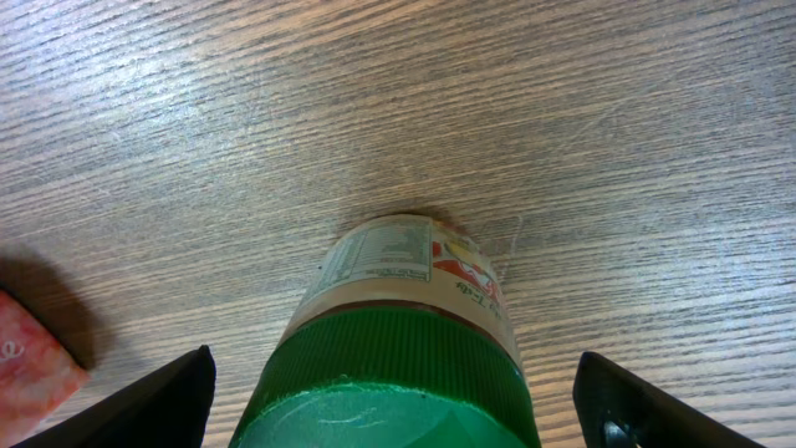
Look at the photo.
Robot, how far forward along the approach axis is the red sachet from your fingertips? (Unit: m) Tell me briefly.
About 0.053 m along the axis.

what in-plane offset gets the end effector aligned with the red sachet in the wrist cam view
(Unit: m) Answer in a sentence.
I'd say 0.148 m to the left and 0.058 m down.

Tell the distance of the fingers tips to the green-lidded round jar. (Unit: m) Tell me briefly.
Looks like 0.025 m.

